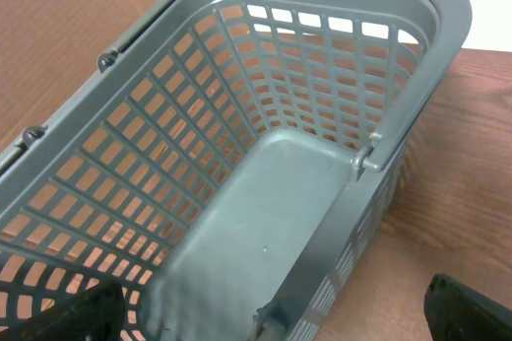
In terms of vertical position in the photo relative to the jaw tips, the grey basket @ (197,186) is further up.
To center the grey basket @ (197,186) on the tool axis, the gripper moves 11.0 centimeters to the left and 14.3 centimeters down.
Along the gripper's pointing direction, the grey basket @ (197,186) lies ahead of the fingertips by 34.0 centimeters.
